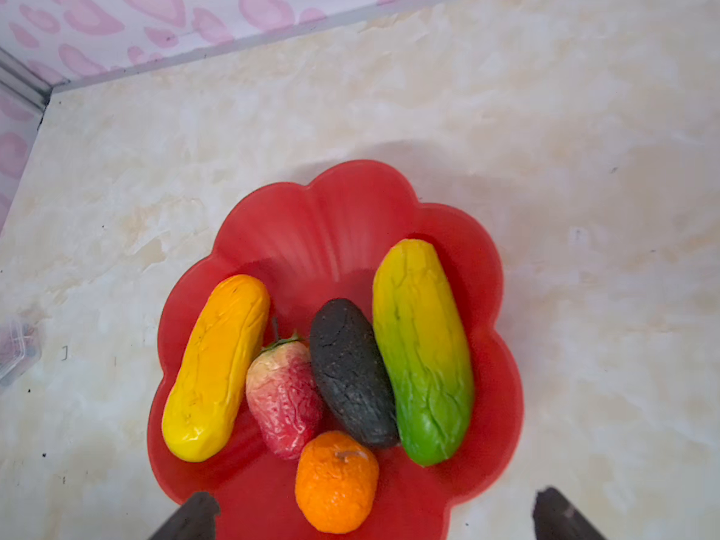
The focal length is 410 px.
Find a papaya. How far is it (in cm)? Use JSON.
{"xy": [420, 338], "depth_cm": 22.7}
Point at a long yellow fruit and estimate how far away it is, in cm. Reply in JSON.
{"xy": [202, 407], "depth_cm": 25.8}
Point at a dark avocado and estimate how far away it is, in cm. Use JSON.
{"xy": [352, 379], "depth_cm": 24.3}
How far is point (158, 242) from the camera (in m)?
0.405
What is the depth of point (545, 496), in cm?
9.4
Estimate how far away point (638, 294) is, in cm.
24.6
